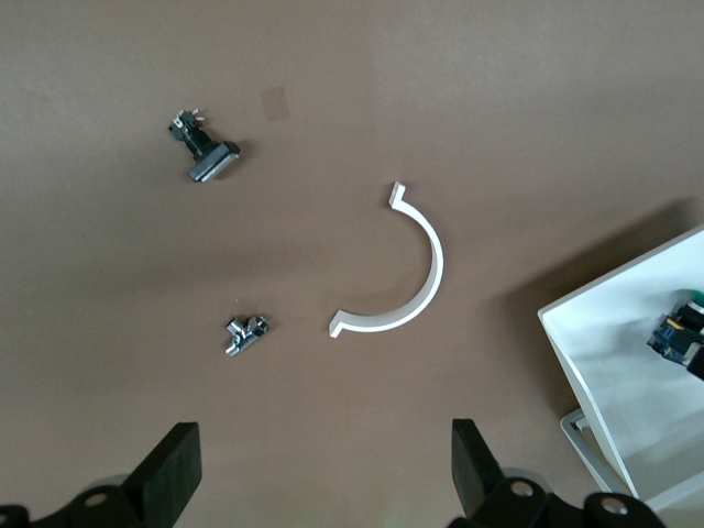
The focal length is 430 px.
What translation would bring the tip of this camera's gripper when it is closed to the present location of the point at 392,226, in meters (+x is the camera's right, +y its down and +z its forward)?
(0.052, -0.111, 0.320)

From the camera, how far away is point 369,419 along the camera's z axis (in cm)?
58.6

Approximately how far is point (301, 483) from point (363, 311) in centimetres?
29.3

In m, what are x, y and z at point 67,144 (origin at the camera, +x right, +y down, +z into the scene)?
(-0.290, -0.125, 0.425)

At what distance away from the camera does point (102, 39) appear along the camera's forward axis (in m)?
0.394

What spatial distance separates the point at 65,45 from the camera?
1.292 feet

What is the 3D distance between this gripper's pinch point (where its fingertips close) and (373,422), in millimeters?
451

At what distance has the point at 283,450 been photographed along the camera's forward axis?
1.950 ft

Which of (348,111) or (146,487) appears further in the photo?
(348,111)

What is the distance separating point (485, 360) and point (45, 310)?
54.1 cm

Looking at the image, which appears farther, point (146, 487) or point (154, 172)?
point (154, 172)

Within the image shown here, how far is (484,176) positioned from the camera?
47.1 cm

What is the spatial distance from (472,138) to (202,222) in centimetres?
30.6

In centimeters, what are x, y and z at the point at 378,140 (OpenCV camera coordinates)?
(2.5, -13.5, 44.8)

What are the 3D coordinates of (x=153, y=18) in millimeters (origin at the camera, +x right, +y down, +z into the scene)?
(-187, -232, 391)

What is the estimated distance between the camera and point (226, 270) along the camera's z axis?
488 mm

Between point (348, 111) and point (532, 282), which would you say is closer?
point (348, 111)

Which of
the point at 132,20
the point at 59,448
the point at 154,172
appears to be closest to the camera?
the point at 132,20

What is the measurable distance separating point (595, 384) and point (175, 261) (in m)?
0.511

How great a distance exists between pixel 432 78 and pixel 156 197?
0.313 meters

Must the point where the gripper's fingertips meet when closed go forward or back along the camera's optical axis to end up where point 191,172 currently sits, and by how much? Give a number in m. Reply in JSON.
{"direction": "forward", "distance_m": 0.258}

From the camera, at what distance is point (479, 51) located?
0.424m

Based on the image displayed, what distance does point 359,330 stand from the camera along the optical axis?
50.9 cm

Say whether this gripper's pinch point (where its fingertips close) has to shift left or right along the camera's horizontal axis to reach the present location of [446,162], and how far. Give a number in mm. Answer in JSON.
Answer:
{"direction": "right", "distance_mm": 109}

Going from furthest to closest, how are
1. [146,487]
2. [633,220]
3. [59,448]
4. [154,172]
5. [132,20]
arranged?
[59,448], [633,220], [154,172], [132,20], [146,487]

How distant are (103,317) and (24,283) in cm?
8.9

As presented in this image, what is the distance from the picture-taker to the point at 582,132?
0.461m
